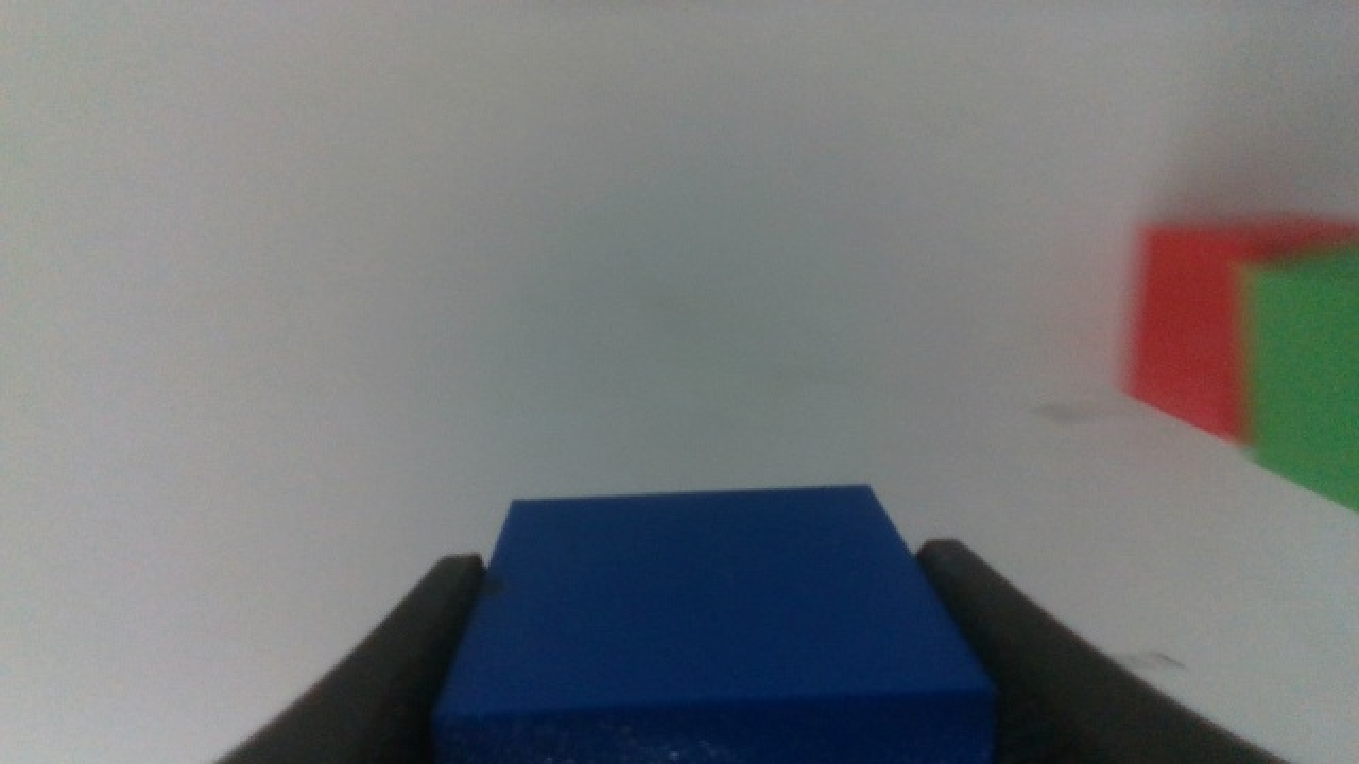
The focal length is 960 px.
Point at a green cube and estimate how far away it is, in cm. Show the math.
Pixel: (1300, 293)
Endpoints: (1301, 259), (1301, 482)
Apparent size = 482 - 259 = 223 px
Actual size ≈ 4.9 cm
Depth = focal length · actual size / apparent size = 960 · 4.9 / 223 = 21.1 cm
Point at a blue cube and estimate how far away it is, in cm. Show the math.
Pixel: (710, 627)
Endpoints: (470, 624), (952, 624)
Apparent size = 952 - 470 = 482 px
Actual size ≈ 5.1 cm
Depth = focal length · actual size / apparent size = 960 · 5.1 / 482 = 10.2 cm
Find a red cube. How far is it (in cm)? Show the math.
Pixel: (1185, 374)
Endpoints: (1155, 406), (1258, 220)
Apparent size = √((1258 - 1155)² + (406 - 220)²) = 213 px
Actual size ≈ 5.6 cm
Depth = focal length · actual size / apparent size = 960 · 5.6 / 213 = 25.2 cm
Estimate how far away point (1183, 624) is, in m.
0.296
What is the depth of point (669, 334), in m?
0.262
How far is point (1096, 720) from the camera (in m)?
0.078
